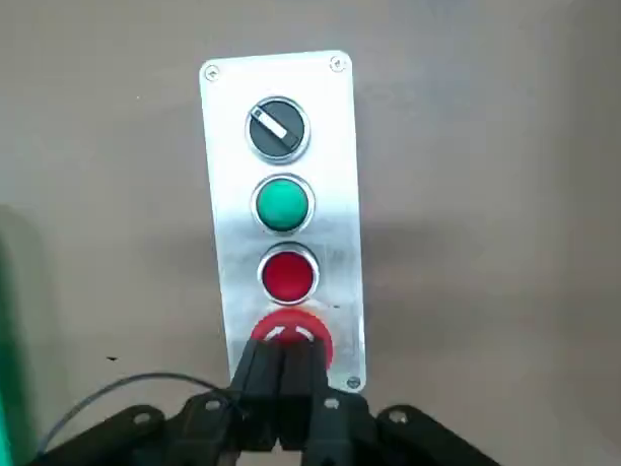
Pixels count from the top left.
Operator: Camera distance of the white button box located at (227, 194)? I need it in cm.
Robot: 18.5 centimetres
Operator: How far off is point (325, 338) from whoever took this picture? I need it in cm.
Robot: 18.0 centimetres
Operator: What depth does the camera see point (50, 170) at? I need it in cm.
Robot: 25.7 centimetres
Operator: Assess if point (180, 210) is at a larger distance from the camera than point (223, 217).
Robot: yes
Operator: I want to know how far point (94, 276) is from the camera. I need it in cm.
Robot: 26.7 centimetres
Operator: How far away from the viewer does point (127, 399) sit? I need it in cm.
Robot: 28.0 centimetres
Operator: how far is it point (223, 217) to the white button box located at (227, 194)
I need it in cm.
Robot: 1.1 centimetres
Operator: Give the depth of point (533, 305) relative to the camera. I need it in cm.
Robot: 26.1 centimetres
